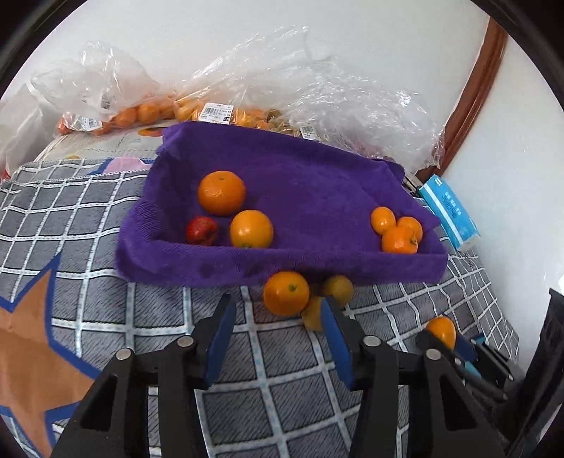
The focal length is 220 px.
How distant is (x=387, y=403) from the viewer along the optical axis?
1.73 inches

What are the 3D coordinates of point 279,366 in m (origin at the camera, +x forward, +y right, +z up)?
(0.123, 0.001, -0.078)

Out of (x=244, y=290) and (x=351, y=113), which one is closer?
(x=244, y=290)

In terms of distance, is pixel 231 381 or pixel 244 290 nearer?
pixel 231 381

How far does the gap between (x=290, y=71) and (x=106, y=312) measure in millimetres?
420

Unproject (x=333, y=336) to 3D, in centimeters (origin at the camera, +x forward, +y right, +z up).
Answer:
(8.9, 2.5, -4.1)

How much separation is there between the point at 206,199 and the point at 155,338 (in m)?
0.11

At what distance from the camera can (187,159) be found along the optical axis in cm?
20.3

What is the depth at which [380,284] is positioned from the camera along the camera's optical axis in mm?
199

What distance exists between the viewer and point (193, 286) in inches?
5.39

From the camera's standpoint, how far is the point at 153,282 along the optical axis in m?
0.13

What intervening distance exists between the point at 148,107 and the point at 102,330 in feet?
1.11

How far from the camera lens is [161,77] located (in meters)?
0.28

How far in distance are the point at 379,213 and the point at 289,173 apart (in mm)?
122

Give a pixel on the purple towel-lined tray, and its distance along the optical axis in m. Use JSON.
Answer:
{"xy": [282, 262], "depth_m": 0.140}

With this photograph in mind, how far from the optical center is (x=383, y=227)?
23.0cm

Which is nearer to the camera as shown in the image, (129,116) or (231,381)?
(231,381)

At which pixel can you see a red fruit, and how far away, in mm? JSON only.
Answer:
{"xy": [202, 231], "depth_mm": 146}

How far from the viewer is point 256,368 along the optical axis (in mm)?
118
